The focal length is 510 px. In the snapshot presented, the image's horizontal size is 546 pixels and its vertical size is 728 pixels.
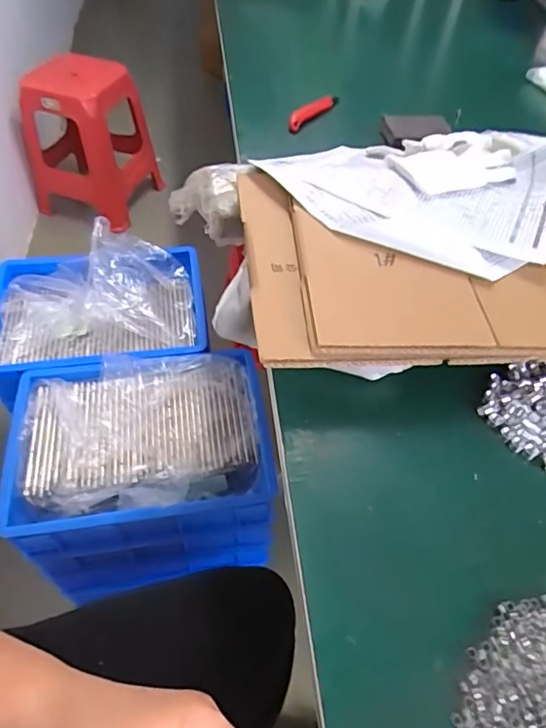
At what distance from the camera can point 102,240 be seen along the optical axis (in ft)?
3.144

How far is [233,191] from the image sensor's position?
0.621 metres

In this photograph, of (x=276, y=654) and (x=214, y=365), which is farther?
(x=214, y=365)

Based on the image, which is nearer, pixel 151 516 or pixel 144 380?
pixel 151 516

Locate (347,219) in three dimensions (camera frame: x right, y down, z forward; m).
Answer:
(0.078, -0.151, 0.539)

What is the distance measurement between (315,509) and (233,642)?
254mm

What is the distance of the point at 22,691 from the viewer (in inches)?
10.66

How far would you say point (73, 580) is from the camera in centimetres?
87.5

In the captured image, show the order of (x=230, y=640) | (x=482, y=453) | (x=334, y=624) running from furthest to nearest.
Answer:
(x=230, y=640)
(x=482, y=453)
(x=334, y=624)

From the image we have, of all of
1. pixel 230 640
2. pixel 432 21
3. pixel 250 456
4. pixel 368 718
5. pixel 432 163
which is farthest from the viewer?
pixel 432 21

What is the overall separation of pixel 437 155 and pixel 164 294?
1.864 ft

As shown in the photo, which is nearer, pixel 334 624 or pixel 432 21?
pixel 334 624

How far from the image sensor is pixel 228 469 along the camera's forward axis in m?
0.805

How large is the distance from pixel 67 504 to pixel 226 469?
244 mm

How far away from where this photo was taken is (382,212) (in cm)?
55.0

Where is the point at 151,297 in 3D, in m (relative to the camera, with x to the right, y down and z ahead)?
(-0.233, -0.127, 0.977)

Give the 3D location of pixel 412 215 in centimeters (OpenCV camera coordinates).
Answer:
(14.9, -15.9, 55.1)

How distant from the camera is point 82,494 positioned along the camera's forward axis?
0.768 m

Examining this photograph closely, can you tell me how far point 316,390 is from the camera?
1.580 feet

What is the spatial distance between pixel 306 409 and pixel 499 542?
19.1 centimetres

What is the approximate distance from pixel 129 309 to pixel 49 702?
2.434ft

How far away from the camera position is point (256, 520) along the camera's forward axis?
843 millimetres

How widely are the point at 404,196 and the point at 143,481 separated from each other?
0.550 metres
